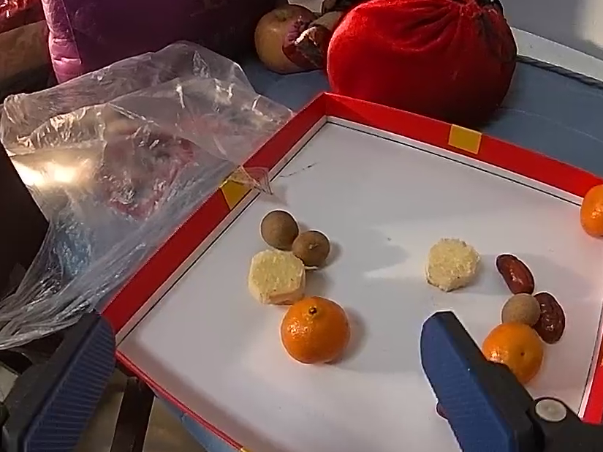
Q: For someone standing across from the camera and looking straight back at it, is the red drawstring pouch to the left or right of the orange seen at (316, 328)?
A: left
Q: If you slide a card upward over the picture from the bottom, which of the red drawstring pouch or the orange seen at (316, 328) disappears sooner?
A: the orange
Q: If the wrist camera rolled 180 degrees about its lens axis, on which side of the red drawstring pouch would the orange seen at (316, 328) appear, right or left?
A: right
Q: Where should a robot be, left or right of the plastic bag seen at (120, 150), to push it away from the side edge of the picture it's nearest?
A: left
